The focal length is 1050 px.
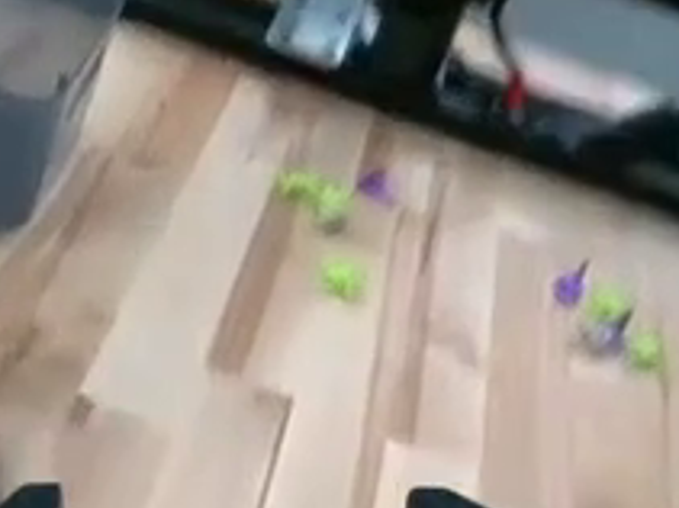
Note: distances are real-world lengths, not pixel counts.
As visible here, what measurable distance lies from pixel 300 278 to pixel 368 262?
0.045 m

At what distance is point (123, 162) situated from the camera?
1.830 ft

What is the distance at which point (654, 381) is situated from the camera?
565 millimetres

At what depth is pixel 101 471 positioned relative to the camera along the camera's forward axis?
1.290 ft

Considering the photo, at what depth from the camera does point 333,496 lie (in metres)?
0.426

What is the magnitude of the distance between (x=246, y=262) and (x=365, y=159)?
0.143m

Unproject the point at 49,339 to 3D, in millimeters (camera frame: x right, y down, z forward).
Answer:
(-126, 37, 439)

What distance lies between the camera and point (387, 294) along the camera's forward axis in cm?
54.6

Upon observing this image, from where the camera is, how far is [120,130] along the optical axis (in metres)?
0.579

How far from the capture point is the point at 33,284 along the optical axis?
0.461m

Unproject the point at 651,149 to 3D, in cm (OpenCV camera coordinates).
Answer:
(18.4, -6.1, 68.5)

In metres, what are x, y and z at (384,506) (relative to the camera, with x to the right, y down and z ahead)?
(0.017, 0.105, 0.433)

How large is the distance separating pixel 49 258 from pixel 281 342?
0.379 feet

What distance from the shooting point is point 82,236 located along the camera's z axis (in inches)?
19.63

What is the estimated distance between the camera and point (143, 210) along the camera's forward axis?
53.1 centimetres

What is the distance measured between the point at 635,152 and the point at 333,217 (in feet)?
0.705

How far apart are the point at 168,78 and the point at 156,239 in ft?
0.519
